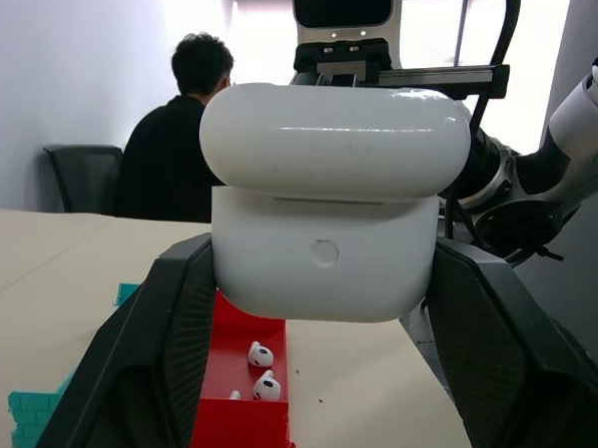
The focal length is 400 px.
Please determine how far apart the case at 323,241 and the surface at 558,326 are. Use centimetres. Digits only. 4.4
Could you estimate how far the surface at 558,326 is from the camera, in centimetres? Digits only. 6.2
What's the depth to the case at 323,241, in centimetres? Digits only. 8.4
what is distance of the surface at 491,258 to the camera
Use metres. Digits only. 0.078
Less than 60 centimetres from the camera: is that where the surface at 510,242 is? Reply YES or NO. YES
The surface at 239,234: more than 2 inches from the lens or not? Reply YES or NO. YES
